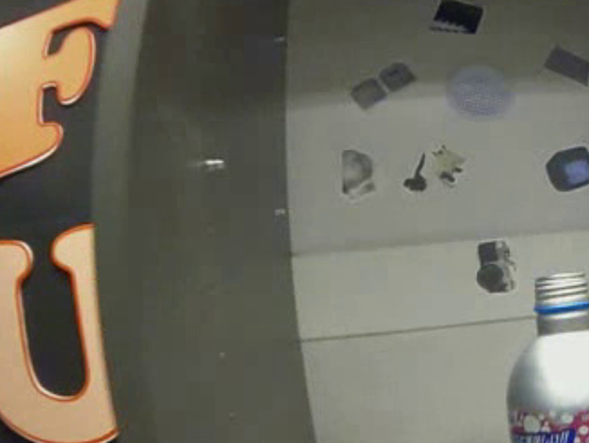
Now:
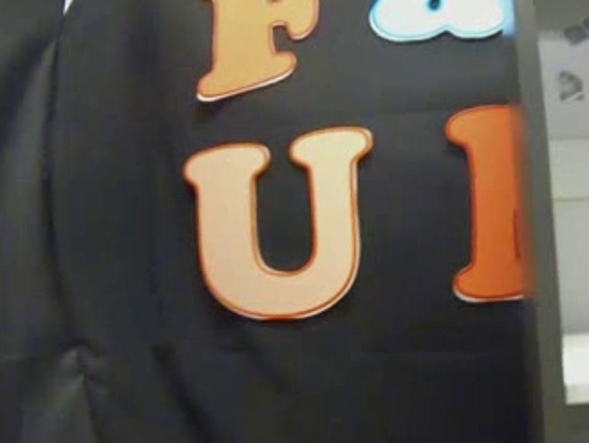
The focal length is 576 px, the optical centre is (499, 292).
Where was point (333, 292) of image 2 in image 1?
[111, 421]
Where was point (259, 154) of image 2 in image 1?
[22, 254]
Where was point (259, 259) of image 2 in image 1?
[35, 379]
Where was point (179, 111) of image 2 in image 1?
out of view
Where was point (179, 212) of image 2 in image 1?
out of view
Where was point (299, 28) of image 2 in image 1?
[69, 89]
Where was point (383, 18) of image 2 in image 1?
hidden
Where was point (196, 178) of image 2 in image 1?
out of view
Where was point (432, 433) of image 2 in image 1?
out of view
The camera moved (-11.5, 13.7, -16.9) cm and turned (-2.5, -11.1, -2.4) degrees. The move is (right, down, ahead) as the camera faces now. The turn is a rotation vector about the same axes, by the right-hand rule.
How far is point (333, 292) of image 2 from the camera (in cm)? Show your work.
Match in image 1: (111, 421)
Lens distortion: too large to triangulate
Depth ≈ 83.2 cm
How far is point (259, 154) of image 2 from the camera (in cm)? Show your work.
Match in image 1: (22, 254)
Lens distortion: too large to triangulate
Depth ≈ 83.7 cm
